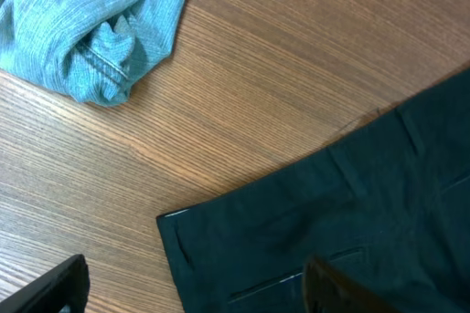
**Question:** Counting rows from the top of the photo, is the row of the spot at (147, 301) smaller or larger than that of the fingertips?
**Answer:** larger

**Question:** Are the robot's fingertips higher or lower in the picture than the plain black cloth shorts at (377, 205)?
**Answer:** lower

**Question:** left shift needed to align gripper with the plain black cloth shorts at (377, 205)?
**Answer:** no

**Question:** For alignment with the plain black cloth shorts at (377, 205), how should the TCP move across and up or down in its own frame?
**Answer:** right 17.0 cm; down 8.5 cm

